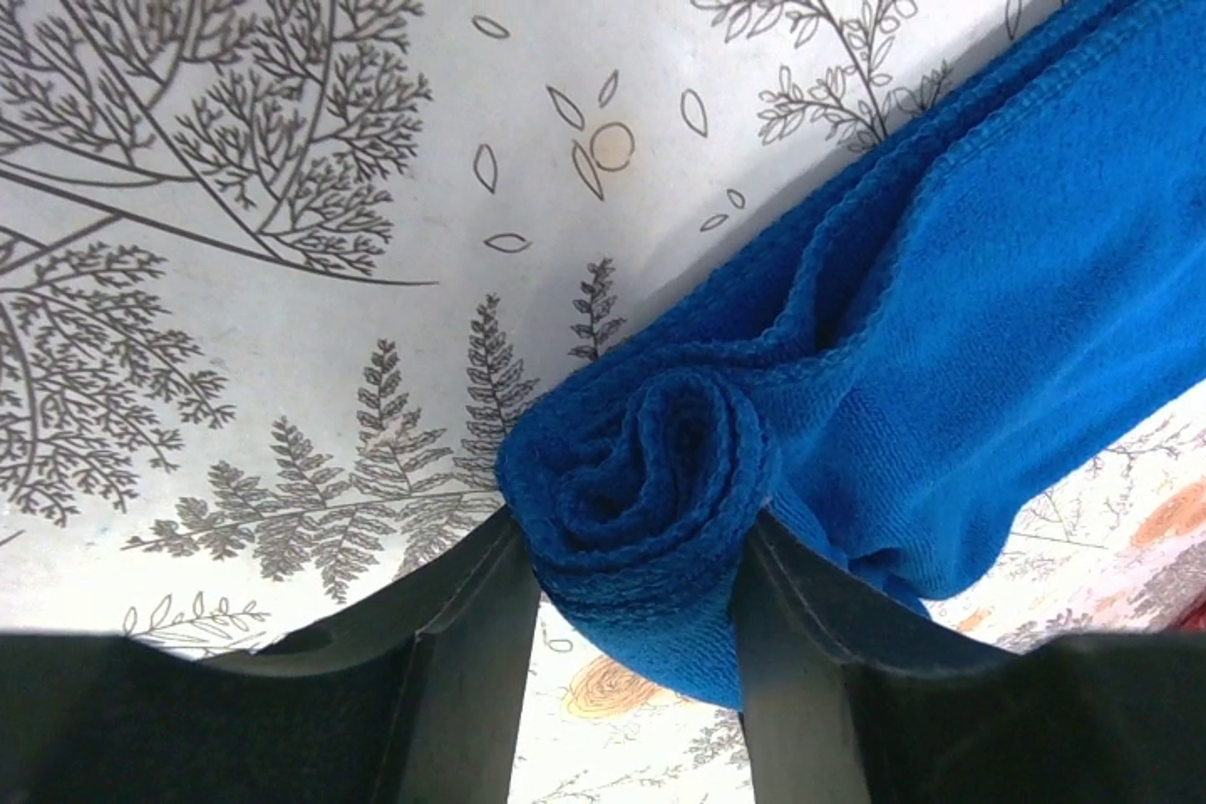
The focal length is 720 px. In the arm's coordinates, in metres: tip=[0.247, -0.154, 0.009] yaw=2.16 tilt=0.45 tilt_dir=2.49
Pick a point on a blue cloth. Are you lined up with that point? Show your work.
Blue cloth: pixel (1077, 242)
Where the gripper would land: (631, 503)
Error right in the picture ≈ 0.100 m
Error up in the picture ≈ 0.040 m
Picture right, in the arm's axes = (cos(yaw), sin(yaw)) = (cos(2.16), sin(2.16)) = (-0.556, 0.831)
Picture up, in the arm's axes = (-sin(yaw), cos(yaw)) = (-0.831, -0.556)
Move = error right · picture right + error up · picture up = 0.100 · (-0.556, 0.831) + 0.040 · (-0.831, -0.556) = (-0.089, 0.061) m
Goal = tip + move = (0.247, -0.154) + (-0.089, 0.061) = (0.158, -0.093) m
Length of the move = √((-0.089)² + 0.061²) = 0.108 m
Lined up (within 0.02 m)? 0.108 ≥ 0.02, so no
